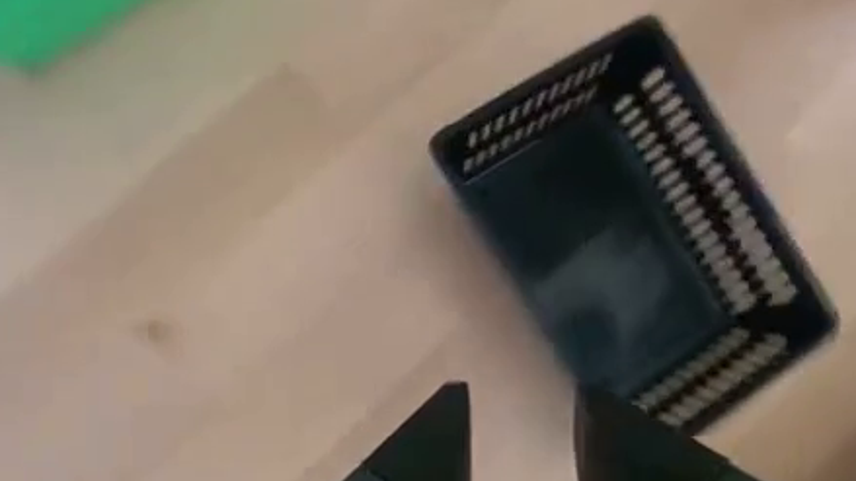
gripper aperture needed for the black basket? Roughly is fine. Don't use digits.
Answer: one hundred fourteen millimetres
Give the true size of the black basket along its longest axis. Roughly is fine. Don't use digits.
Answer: one hundred sixty-eight millimetres
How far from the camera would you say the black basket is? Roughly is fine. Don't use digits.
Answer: three hundred eleven millimetres
